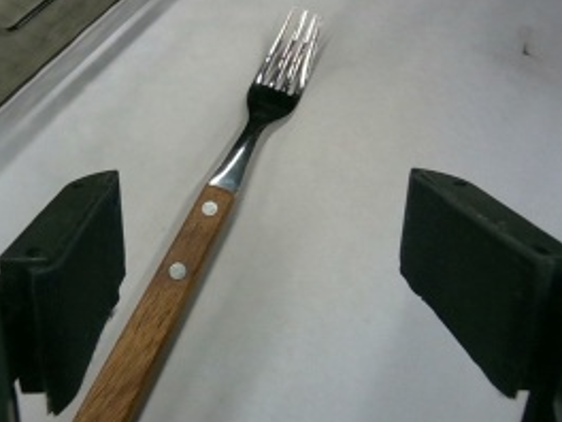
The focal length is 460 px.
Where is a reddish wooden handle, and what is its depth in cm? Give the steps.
Pixel: (126, 378)
Endpoints: (141, 301), (178, 322)
Apparent size = √((178 − 141)² + (322 − 301)²) = 43 px
Actual size ≈ 1.5 cm
Distance = focal length × actual size ÷ apparent size = 460 × 1.5 ÷ 43 = 16.0 cm
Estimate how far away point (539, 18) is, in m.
0.262
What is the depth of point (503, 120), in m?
0.224
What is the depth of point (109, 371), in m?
0.150
